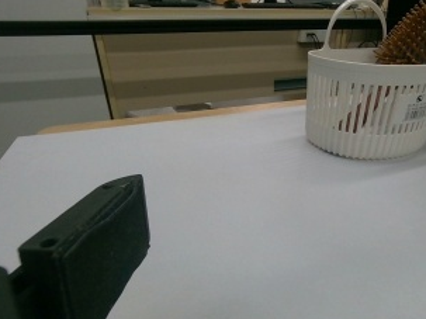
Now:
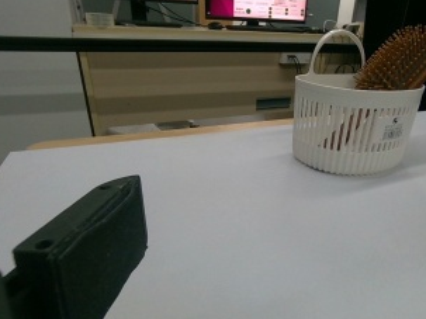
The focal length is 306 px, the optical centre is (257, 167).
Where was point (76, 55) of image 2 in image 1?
[92, 39]
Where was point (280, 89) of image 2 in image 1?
[299, 69]
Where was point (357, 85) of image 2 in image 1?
[377, 60]
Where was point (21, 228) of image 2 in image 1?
[21, 215]
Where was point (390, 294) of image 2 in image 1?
[407, 294]
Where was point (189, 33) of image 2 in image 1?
[203, 12]
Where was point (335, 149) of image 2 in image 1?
[351, 131]
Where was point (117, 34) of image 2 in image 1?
[131, 15]
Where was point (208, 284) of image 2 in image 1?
[207, 278]
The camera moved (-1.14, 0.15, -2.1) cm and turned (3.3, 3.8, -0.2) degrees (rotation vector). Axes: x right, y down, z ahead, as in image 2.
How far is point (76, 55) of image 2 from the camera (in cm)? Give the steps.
Match in image 1: (92, 39)
Lens distortion: small
Without the rotation = (92, 39) rotated by (-3.3, -3.8, 0.2) degrees = (69, 54)
Parallax in x = 69 − 76 = -7 px, too small to triangulate
Depth ≈ 120.1 cm
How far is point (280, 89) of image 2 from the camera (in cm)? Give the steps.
Match in image 1: (299, 69)
Lens distortion: small
Without the rotation = (299, 69) rotated by (-3.3, -3.8, 0.2) degrees = (278, 89)
Parallax in x = 278 − 280 = -2 px, too small to triangulate
Depth ≈ 166.6 cm
